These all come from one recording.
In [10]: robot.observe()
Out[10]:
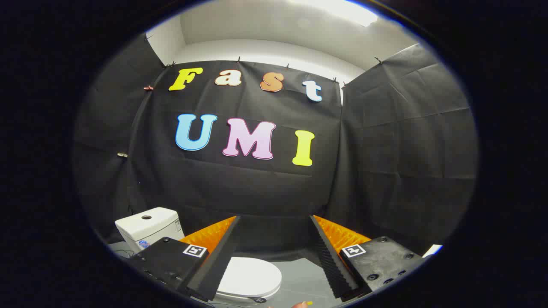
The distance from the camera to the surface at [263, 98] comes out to 1.044 metres.
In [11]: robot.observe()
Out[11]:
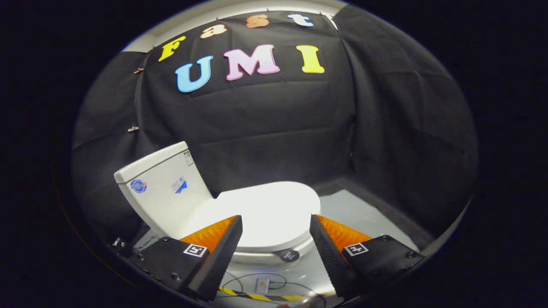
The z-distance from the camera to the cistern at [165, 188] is 0.343 metres.
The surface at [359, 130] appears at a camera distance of 0.923 metres.
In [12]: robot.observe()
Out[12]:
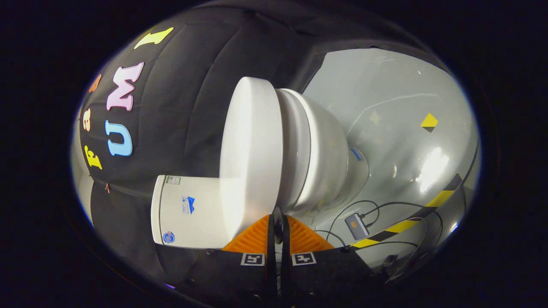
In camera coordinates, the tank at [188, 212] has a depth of 0.385 metres.
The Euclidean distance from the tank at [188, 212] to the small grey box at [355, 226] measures 0.589 metres.
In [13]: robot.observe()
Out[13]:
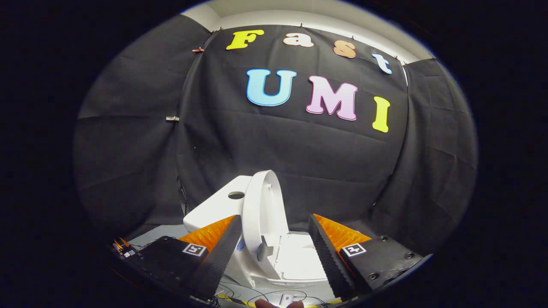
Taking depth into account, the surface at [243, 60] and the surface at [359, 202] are 1.608 metres apart.
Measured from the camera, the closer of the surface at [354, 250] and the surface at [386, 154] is the surface at [354, 250].
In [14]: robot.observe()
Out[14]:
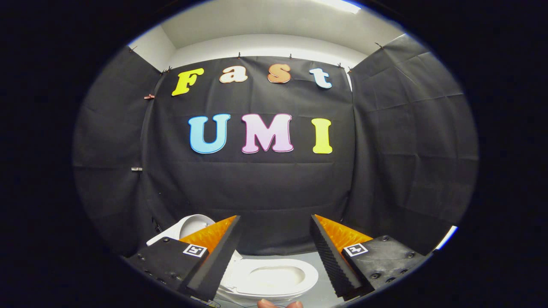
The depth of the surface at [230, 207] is 0.924 metres.
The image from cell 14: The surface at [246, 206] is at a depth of 0.938 metres.
